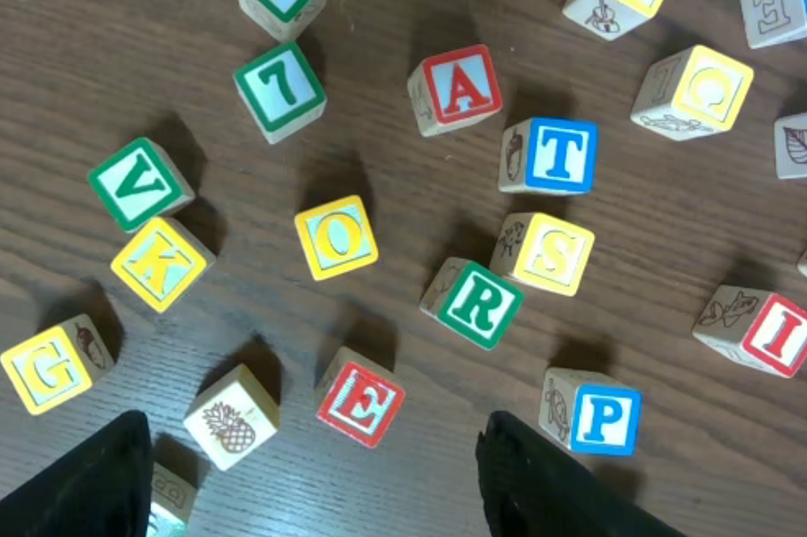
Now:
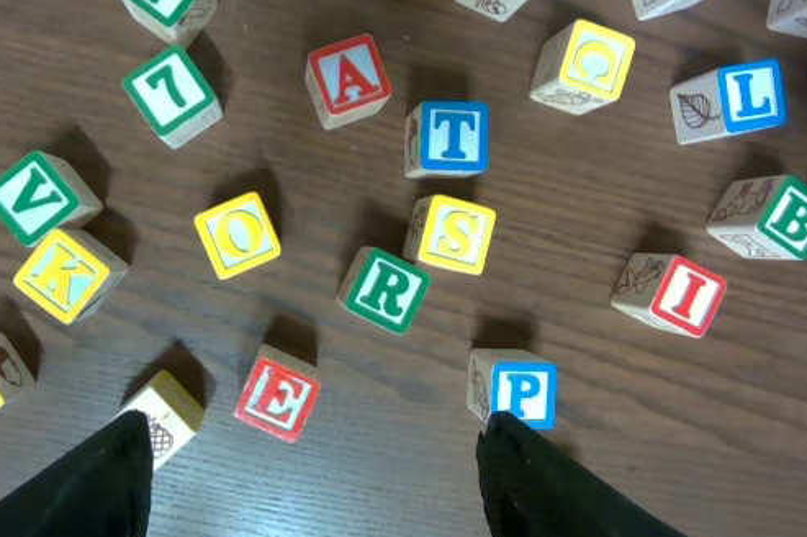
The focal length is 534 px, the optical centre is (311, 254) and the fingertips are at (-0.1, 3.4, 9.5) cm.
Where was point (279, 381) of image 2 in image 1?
[365, 386]
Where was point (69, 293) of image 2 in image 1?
[164, 282]
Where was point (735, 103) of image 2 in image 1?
out of view
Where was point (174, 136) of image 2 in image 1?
[279, 133]
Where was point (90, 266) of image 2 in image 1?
[188, 256]
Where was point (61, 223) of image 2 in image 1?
[161, 211]
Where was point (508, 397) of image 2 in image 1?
[589, 420]
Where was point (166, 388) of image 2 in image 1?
[248, 383]
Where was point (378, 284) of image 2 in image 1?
[472, 297]
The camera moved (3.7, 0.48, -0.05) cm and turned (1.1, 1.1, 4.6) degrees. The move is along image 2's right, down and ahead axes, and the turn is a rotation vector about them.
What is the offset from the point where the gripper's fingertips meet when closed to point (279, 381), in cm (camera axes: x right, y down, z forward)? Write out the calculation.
Match in image 1: (365, 386)
Lens distortion: small
Corrected for the turn = (365, 386) rotated by (-1.1, -1.1, -4.6) degrees = (366, 392)
Disparity in x = 366 - 279 = 87 px
Pixels from centre = 366 - 311 = 55 px
Depth = (focal length * move right - pixels from centre * move ahead) / disparity = (534 * 3.7 - 55 * (-0.05)) / 87 = (1975.8 - (-2.75)) / 87 = 1978.55 / 87 = 22.7 cm
Right of the camera = (x - centre x) * depth / focal length = (279 - 311) * 22.7 / 534 = -1.4 cm
Down from the camera = (y - centre y) * depth / focal length = (381 - 254) * 22.7 / 534 = 5.4 cm
Offset = (right, down, depth) - fingertips = (-1.4, 5.4, 22.7) - (-0.1, 3.4, 9.5) = (-1.3, 2.0, 13.2) cm
Would the fingertips close on that exact spot? no
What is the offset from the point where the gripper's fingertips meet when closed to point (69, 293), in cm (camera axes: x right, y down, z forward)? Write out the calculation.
Match in image 1: (164, 282)
Lens distortion: small
Corrected for the turn = (164, 282) rotated by (-1.1, -1.1, -4.6) degrees = (156, 305)
Disparity in x = 156 - 69 = 87 px
Pixels from centre = 156 - 311 = -155 px
Depth = (focal length * move right - pixels from centre * move ahead) / disparity = (534 * 3.7 - (-155) * (-0.05)) / 87 = (1975.8 - 7.75) / 87 = 1968.05 / 87 = 22.6 cm
Right of the camera = (x - centre x) * depth / focal length = (69 - 311) * 22.6 / 534 = -10.2 cm
Down from the camera = (y - centre y) * depth / focal length = (293 - 254) * 22.6 / 534 = 1.7 cm
Offset = (right, down, depth) - fingertips = (-10.2, 1.7, 22.6) - (-0.1, 3.4, 9.5) = (-10.1, -1.7, 13.1) cm
Would the fingertips close on that exact spot? no
